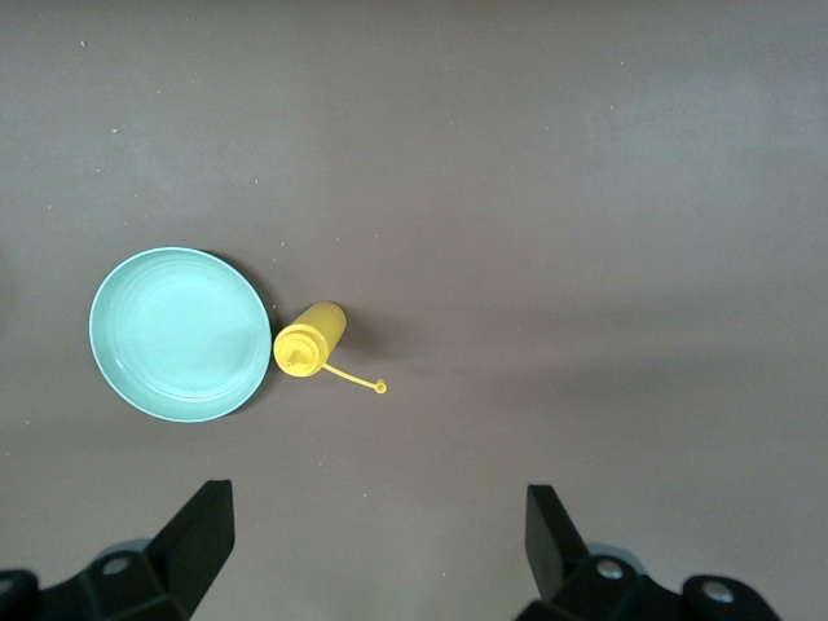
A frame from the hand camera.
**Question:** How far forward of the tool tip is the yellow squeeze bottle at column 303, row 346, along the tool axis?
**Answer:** Something like 0.26 metres.

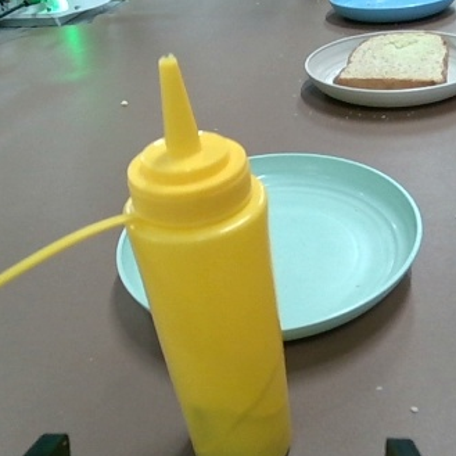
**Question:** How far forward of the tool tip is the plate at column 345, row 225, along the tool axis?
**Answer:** Something like 0.23 metres.

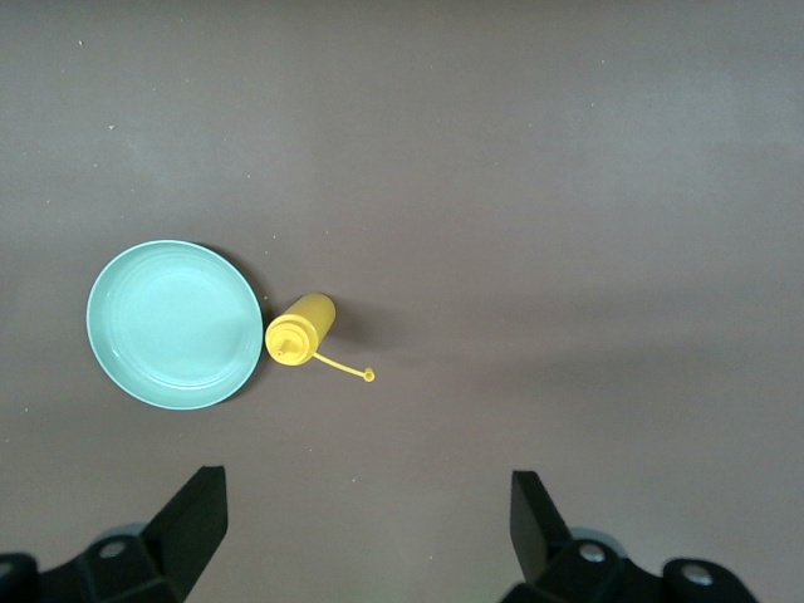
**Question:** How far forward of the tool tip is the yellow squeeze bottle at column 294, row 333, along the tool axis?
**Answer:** Something like 0.26 metres.

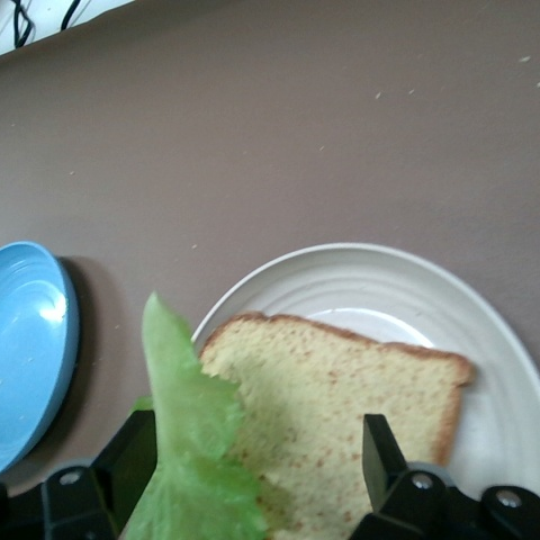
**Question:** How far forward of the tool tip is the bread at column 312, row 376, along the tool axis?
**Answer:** Something like 0.06 metres.

